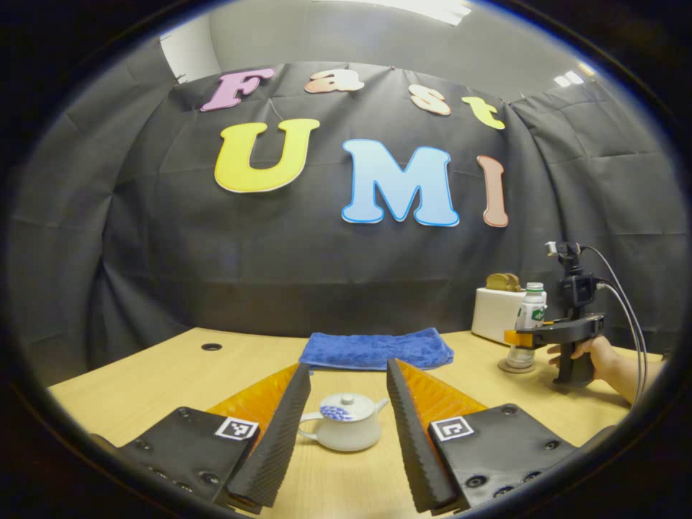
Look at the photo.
How far is point (409, 120) from me, looking through this camera? Report lengths in inches. Round it.
=> about 27 inches
How far is point (481, 139) from me, looking through this camera? Report lengths in inches. Round it.
=> about 28 inches
How far is point (290, 289) from me, looking through this camera? Report lengths in inches. Round it.
=> about 25 inches
How far is point (370, 220) from me, looking through this camera? Report lengths in inches. Round it.
=> about 26 inches
